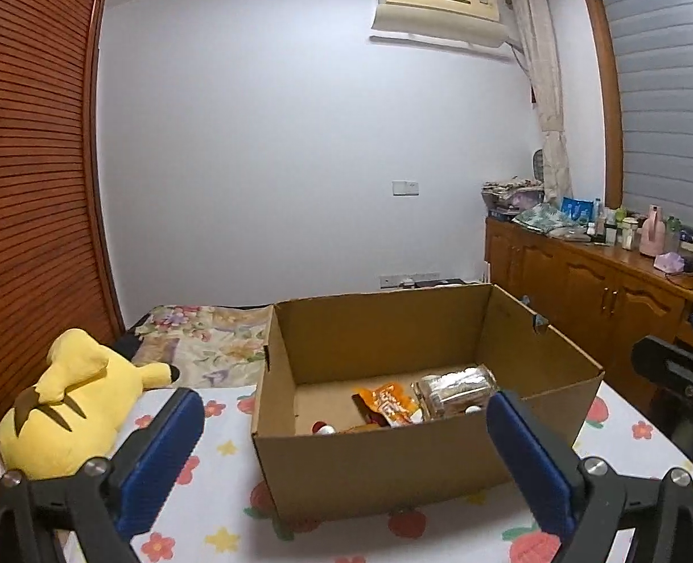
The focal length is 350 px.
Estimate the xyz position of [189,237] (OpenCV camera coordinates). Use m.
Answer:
(-0.965, -0.272, 1.986)

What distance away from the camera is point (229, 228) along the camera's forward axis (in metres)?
2.015

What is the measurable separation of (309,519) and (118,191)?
7.309 feet

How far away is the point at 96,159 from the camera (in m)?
1.658

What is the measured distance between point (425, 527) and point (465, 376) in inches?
7.47

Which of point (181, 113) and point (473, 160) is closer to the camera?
point (181, 113)

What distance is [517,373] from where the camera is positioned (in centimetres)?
38.4

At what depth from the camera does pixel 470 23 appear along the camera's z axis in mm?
1623

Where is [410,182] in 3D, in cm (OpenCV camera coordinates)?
(40.0, -61.9, 210.7)

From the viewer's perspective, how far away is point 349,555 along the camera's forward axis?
224 millimetres

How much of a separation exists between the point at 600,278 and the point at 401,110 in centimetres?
147.5

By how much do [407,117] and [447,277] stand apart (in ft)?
3.625

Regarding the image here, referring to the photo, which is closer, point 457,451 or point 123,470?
point 123,470

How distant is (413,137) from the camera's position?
79.42 inches

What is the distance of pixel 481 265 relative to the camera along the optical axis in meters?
2.367

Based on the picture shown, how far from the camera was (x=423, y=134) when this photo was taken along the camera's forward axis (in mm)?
2020

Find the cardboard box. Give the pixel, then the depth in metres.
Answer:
(384, 461), 0.232 metres

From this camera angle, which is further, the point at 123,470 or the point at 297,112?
the point at 297,112
